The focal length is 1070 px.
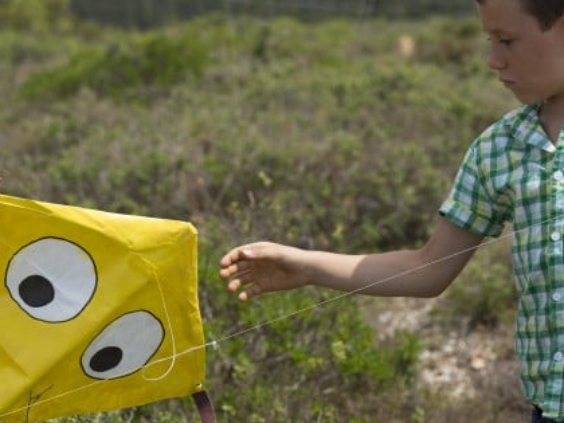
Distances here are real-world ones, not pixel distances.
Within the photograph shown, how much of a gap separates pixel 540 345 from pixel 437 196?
10.9 feet

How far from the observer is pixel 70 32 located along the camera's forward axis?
50.8ft

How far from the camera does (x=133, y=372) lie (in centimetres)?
225

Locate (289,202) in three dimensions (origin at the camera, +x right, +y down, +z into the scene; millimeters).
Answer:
(36, -45, 5032)

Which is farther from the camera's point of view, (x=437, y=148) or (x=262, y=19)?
(x=262, y=19)

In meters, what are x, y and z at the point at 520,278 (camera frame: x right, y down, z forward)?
(0.51, 0.14, 2.25)

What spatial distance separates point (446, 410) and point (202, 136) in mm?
2764

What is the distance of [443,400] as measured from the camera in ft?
12.2

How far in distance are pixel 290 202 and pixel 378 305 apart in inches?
28.6

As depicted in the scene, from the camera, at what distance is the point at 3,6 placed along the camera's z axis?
16.0m

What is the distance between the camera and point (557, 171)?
7.11 feet

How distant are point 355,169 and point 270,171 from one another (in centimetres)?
46

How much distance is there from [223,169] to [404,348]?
5.71 feet

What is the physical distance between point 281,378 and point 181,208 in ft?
5.44

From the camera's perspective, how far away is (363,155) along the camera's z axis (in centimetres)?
576

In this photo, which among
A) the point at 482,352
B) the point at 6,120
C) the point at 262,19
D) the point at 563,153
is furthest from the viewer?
the point at 262,19

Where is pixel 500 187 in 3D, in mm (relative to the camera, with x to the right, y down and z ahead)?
(466, -51, 2260)

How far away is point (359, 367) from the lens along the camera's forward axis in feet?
11.7

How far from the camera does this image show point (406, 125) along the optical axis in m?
6.77

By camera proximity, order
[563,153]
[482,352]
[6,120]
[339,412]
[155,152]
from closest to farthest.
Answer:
[563,153]
[339,412]
[482,352]
[155,152]
[6,120]

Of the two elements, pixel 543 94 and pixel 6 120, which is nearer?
pixel 543 94

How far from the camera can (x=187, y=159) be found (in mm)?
5364

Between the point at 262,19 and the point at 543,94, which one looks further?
the point at 262,19
